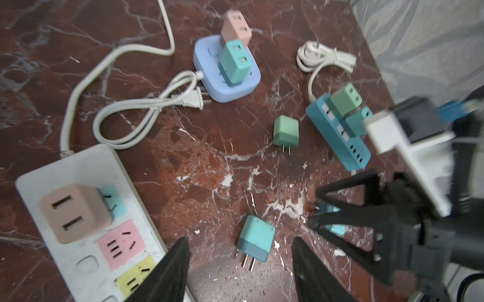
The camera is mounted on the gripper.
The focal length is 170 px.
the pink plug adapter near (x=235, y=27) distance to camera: 9.5 in.
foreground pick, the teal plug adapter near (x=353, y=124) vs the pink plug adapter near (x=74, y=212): The pink plug adapter.
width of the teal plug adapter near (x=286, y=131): 1.8 in.
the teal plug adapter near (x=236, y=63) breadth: 1.8 in.
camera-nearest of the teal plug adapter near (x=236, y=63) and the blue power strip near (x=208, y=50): The teal plug adapter.
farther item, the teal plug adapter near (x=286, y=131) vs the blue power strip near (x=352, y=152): The blue power strip.
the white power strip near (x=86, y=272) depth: 6.4 in.
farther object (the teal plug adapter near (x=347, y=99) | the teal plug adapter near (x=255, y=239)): The teal plug adapter near (x=347, y=99).
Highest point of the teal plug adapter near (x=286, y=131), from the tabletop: 1.1 in.
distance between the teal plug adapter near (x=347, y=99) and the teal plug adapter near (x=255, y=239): 10.9 in.
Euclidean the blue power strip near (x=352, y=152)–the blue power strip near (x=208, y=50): 12.7 in.
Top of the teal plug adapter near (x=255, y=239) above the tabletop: 1.1 in.
